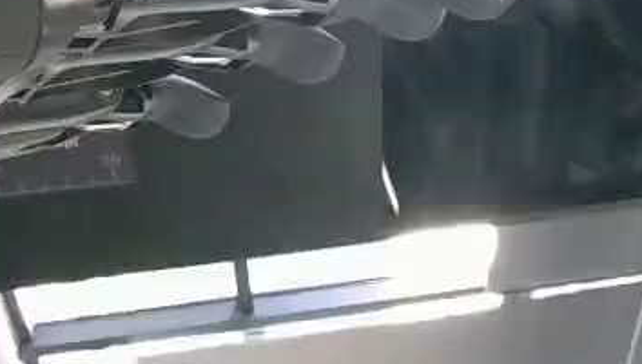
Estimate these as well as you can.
* **camera-to-dark post at pixel (639,82) distance:** 355 mm.
* **depth reading for pixel (278,105):** 321 mm.
* **pixel (621,114) depth:** 362 mm.
